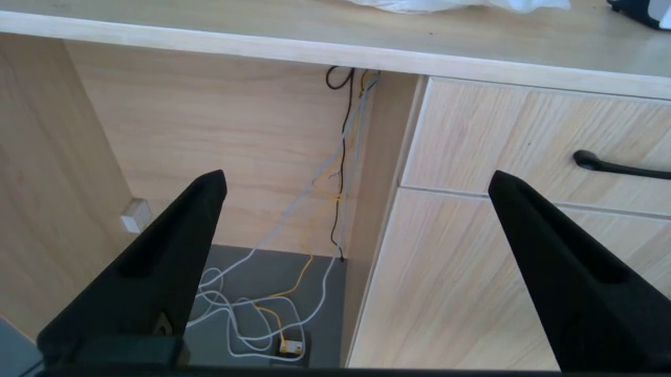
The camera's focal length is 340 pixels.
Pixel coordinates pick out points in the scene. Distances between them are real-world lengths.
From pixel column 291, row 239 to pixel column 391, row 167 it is 87.4 centimetres.
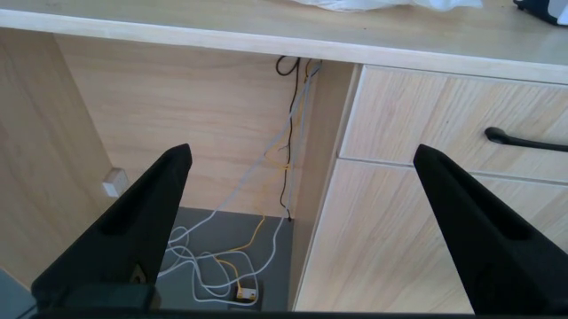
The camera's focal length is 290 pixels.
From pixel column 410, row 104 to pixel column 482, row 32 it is 12.4 centimetres.
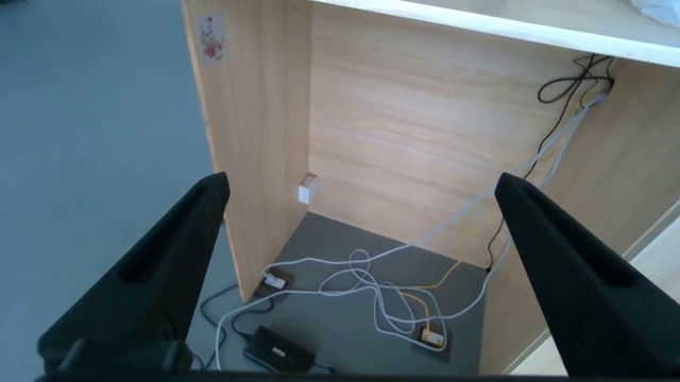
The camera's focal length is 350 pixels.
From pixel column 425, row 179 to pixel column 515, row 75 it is 41.9 centimetres.
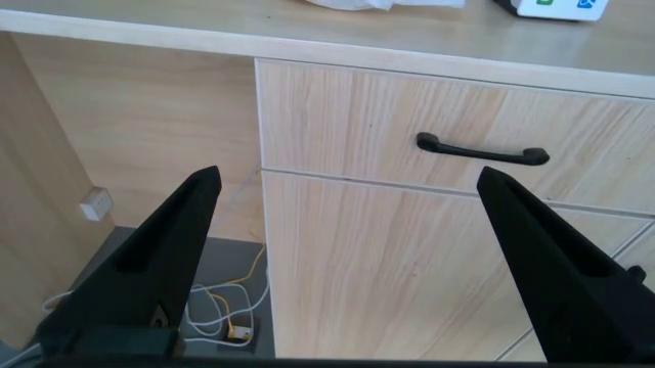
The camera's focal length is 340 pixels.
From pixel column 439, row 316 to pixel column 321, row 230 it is 27.8 centimetres.
